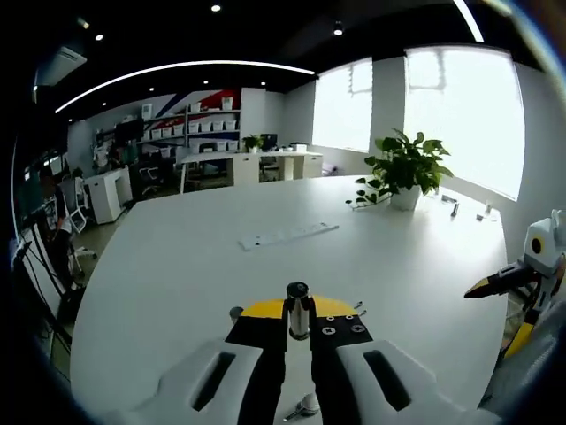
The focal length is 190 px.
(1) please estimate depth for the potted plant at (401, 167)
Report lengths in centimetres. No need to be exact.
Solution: The depth is 67 centimetres.
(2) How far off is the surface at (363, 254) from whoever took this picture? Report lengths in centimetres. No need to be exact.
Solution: The camera is 43 centimetres from the surface at (363, 254).
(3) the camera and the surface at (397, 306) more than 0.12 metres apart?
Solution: Yep.
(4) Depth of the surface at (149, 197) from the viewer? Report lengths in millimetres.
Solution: Approximately 3103 millimetres.
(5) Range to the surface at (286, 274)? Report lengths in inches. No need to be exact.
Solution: Roughly 14 inches from the viewpoint.
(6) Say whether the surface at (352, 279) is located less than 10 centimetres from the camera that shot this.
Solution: Nope.
